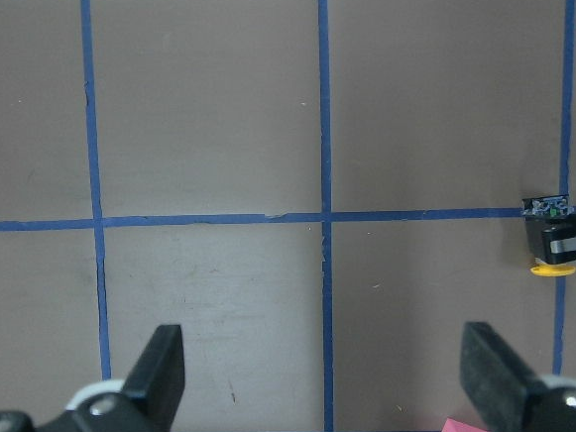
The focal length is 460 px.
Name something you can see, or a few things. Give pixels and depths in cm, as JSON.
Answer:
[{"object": "button", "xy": [553, 270], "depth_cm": 45.2}]

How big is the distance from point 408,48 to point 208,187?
245 mm

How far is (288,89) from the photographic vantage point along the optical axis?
1.537 ft

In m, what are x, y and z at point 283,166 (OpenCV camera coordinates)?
(-0.005, -0.050, 0.475)

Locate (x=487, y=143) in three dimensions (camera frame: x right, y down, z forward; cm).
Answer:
(20.0, -7.3, 46.6)

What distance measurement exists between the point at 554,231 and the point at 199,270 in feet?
1.150

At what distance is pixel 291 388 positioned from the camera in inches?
19.46

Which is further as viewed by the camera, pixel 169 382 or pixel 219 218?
pixel 219 218

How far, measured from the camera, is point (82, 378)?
0.501 meters

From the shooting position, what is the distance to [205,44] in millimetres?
468

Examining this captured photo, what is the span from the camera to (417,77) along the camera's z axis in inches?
18.23

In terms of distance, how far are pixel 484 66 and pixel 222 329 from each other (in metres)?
0.378

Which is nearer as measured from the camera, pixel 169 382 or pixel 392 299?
pixel 169 382

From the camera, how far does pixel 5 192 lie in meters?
0.487

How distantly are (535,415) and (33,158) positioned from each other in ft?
1.678

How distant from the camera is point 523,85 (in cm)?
46.0

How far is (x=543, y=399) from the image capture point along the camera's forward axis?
10.1 cm

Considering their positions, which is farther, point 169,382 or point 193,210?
point 193,210
